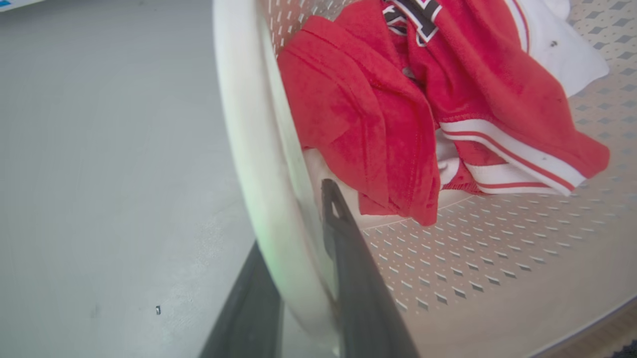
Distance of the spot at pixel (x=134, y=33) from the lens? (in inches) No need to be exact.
It's 14 inches away.
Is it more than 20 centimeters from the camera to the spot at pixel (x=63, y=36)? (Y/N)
Y
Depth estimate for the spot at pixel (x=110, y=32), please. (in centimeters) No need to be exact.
Approximately 36 centimeters.
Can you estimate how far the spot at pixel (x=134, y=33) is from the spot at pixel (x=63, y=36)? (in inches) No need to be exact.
My estimate is 5 inches.
